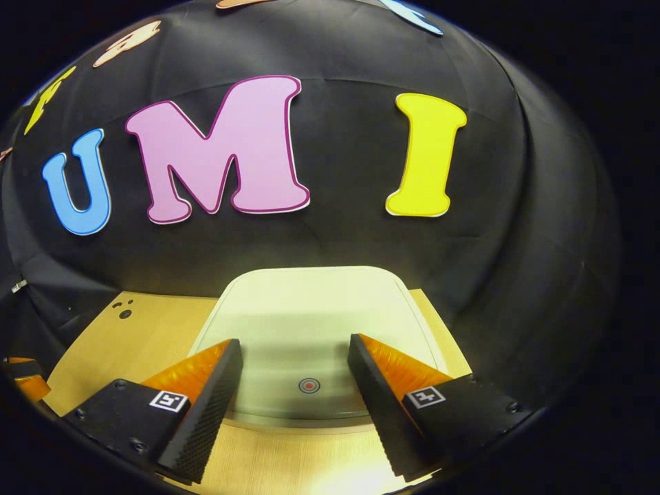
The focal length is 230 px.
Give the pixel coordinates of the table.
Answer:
(333, 474)

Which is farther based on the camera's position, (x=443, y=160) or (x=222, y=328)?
(x=443, y=160)

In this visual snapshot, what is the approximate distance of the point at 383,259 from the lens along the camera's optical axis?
524 millimetres

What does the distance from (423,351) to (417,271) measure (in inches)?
17.74

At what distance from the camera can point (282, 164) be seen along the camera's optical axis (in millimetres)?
352

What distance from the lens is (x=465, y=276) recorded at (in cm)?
59.4

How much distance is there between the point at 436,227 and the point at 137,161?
0.671 metres

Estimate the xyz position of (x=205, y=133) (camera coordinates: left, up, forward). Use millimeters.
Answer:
(204, 232, 289)

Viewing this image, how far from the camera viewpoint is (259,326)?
0.574 ft

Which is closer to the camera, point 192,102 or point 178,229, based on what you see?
point 192,102

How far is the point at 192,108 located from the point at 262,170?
198 millimetres

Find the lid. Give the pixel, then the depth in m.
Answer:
(306,310), 0.199 m

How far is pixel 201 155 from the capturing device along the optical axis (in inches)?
12.27

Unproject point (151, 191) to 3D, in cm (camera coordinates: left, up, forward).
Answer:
(35.5, 13.8, 32.6)

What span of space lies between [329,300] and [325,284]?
0.089 feet

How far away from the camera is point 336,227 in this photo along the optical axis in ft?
1.472

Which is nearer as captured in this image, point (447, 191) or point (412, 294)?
point (447, 191)

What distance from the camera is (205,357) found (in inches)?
4.08

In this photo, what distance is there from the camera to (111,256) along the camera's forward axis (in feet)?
1.333
